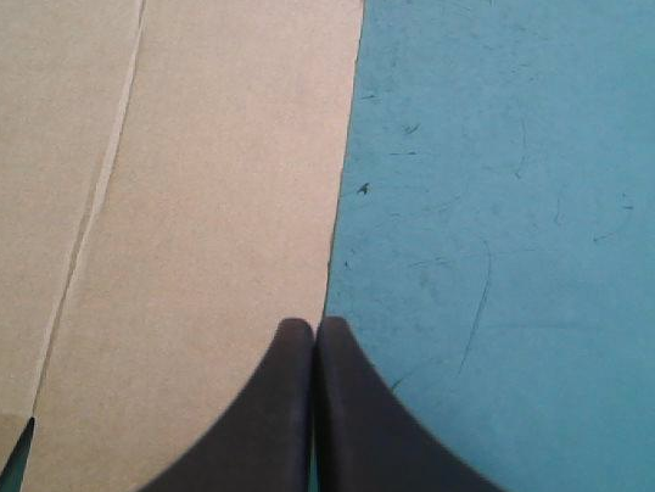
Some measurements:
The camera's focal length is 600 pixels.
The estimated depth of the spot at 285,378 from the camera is 0.09 meters.
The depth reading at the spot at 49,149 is 0.24 meters.
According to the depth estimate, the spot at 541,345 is 0.23 meters from the camera.
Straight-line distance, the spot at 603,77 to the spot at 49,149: 0.23 meters.
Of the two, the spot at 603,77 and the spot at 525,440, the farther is the spot at 603,77.
